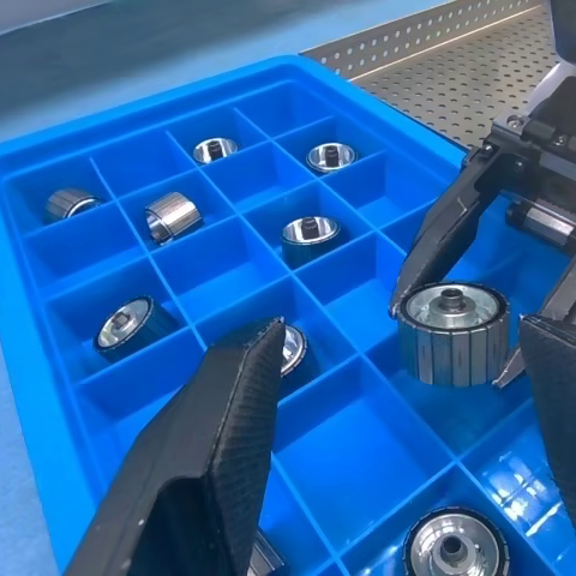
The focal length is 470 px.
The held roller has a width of three centimetres.
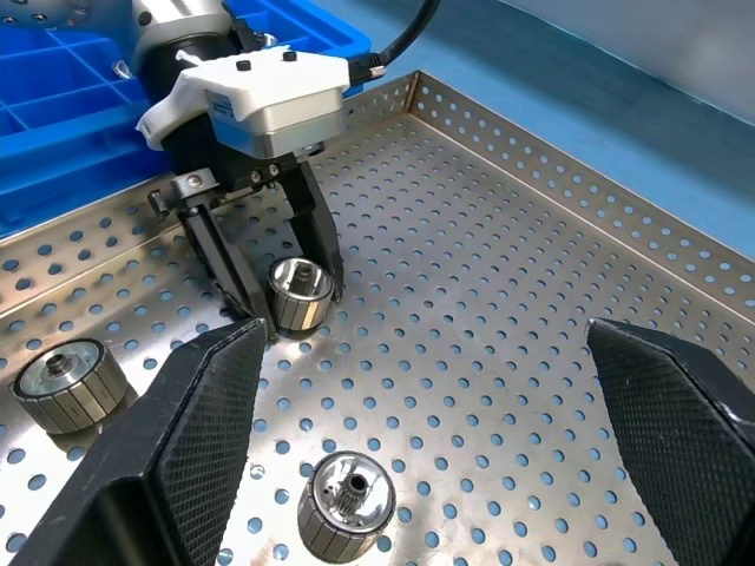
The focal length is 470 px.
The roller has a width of three centimetres.
